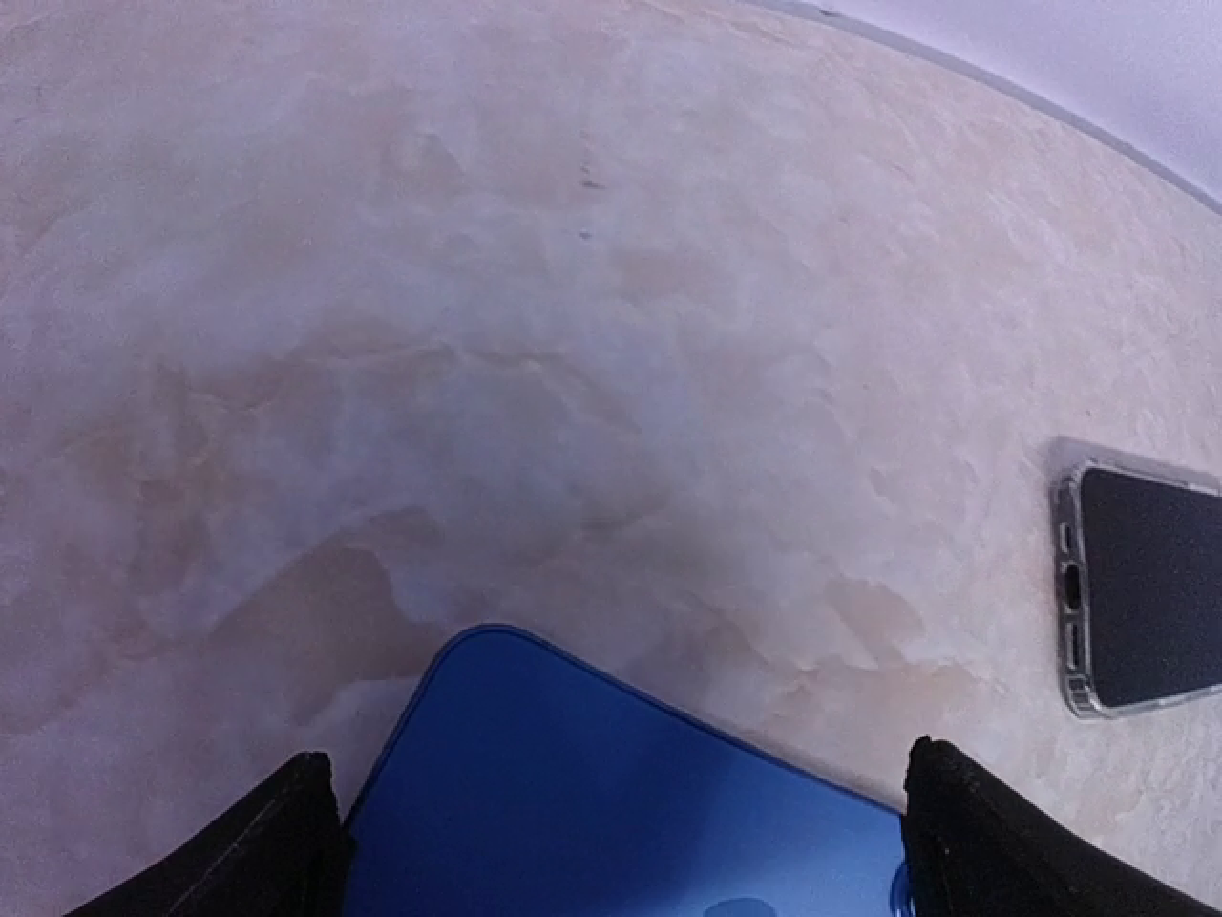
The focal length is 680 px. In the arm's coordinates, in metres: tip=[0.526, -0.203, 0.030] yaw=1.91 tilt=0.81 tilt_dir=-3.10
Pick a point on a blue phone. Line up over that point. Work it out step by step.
Blue phone: at (611, 805)
Where the gripper would land: (596, 780)
Gap right in the picture ≈ 0.002 m
Gap up in the picture ≈ -0.005 m
Picture right, in the arm's axes = (cos(yaw), sin(yaw)) = (cos(1.91), sin(1.91)) = (-0.333, 0.943)
Picture up, in the arm's axes = (-sin(yaw), cos(yaw)) = (-0.943, -0.333)
Move = gap right * picture right + gap up * picture up = 0.002 * (-0.333, 0.943) + (-0.005) * (-0.943, -0.333) = (0.004, 0.004) m
Target = tip + move = (0.526, -0.203) + (0.004, 0.004) = (0.530, -0.199) m
Length of the move = sqrt(0.004^2 + 0.004^2) = 0.006 m
Lined up to begin with (within 0.02 m)? 0.006 < 0.02, so yes
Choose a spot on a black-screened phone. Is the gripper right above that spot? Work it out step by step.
Black-screened phone: at (1146, 595)
Where the gripper would land: (596, 780)
Gap right in the picture ≈ 0.169 m
Gap up in the picture ≈ 0.025 m
Picture right, in the arm's axes = (cos(yaw), sin(yaw)) = (cos(1.91), sin(1.91)) = (-0.333, 0.943)
Picture up, in the arm's axes = (-sin(yaw), cos(yaw)) = (-0.943, -0.333)
Move = gap right * picture right + gap up * picture up = 0.169 * (-0.333, 0.943) + 0.025 * (-0.943, -0.333) = (-0.080, 0.151) m
Target = tip + move = (0.526, -0.203) + (-0.080, 0.151) = (0.446, -0.052) m
Length of the move = sqrt((-0.080)^2 + 0.151^2) = 0.171 m
Lined up (within 0.02 m)? 0.171 >= 0.02, so no
